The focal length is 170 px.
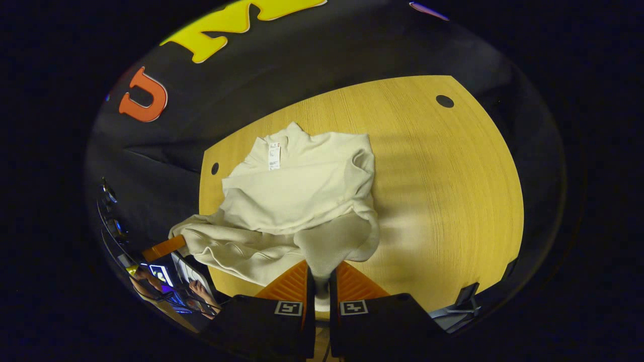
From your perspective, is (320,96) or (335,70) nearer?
(335,70)

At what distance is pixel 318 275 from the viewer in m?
0.108

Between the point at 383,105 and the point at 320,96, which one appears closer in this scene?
the point at 383,105

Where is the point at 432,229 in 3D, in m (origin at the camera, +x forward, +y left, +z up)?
(0.273, -0.234, -0.108)

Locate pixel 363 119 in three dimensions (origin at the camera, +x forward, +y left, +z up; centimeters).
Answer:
(38.2, -10.7, 19.8)

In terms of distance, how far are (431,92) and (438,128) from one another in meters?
0.164

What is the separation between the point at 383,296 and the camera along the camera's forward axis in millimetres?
73

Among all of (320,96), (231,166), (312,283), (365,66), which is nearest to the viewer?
(312,283)

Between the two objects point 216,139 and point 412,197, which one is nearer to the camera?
point 412,197

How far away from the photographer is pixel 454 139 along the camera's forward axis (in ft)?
0.943

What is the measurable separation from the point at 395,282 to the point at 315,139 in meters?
0.443

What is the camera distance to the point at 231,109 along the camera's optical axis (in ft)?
1.378

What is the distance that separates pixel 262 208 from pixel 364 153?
0.987 ft

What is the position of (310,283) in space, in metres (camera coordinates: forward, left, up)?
(0.096, 0.009, -0.081)

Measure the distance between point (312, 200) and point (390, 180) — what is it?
18.2cm

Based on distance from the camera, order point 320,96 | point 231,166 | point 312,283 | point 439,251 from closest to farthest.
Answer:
point 312,283, point 439,251, point 320,96, point 231,166

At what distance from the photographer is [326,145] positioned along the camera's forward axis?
387 mm

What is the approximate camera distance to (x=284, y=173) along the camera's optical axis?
15.99 inches

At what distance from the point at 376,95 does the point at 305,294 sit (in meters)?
0.516

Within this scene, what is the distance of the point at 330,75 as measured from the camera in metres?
0.364

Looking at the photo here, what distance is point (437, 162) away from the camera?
0.297 m

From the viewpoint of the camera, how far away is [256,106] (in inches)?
17.49

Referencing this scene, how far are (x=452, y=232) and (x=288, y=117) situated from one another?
1.908ft
